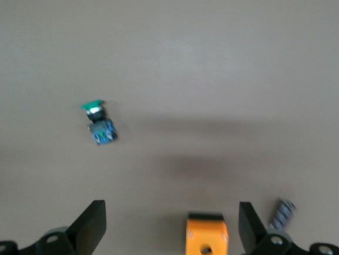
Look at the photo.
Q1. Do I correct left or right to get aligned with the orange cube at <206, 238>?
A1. Right.

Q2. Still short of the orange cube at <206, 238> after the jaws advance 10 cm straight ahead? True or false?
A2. True.

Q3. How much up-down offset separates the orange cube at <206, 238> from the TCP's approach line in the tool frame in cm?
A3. 17.2 cm down.

